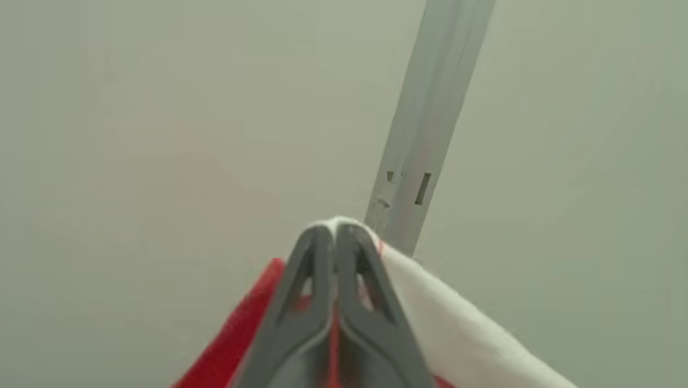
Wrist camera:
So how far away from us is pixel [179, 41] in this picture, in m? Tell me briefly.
Pixel [179, 41] has a depth from the camera of 0.403 metres.
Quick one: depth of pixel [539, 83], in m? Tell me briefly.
The depth of pixel [539, 83] is 0.589 metres.
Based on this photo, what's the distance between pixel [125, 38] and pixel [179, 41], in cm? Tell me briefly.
The vector from pixel [125, 38] to pixel [179, 41] has a length of 3.8 centimetres.
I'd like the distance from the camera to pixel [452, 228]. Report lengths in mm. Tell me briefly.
The distance between the lens and pixel [452, 228] is 605 millimetres.
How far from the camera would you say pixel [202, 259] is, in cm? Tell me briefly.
Along the camera's viewing axis, pixel [202, 259] is 47.2 centimetres out.
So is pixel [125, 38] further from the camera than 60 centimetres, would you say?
no
